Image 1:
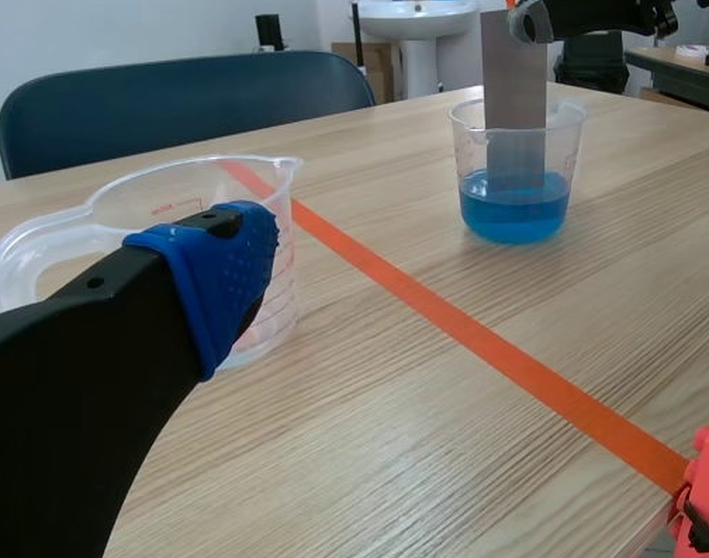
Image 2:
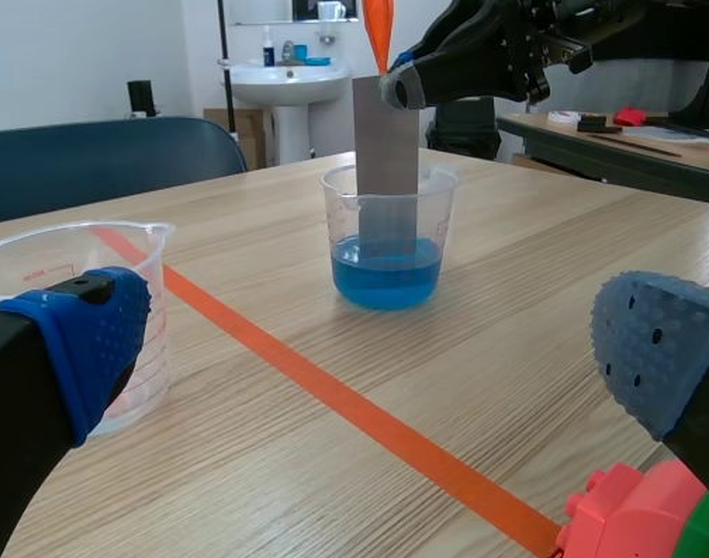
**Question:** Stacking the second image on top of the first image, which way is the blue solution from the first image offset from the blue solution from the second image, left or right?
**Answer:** right

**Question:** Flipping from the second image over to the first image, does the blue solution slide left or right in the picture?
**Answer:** right

